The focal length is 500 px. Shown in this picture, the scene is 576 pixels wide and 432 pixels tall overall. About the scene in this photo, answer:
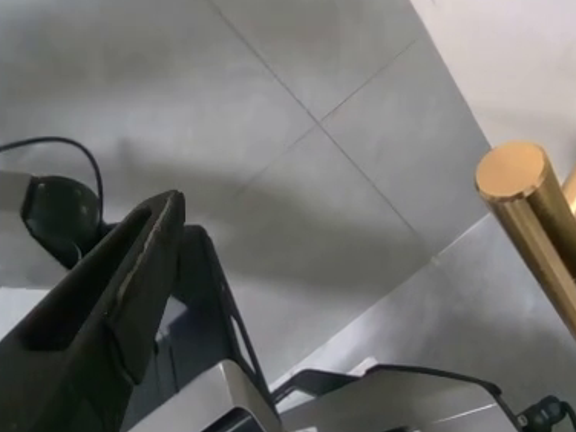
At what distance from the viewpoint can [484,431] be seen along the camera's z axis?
0.634 meters

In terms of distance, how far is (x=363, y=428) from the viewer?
2.309ft

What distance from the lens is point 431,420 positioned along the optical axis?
674 mm

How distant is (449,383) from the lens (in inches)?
27.72

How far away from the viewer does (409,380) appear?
73.6 centimetres

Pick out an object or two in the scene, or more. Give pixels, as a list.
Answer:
- brass handle (552, 247)
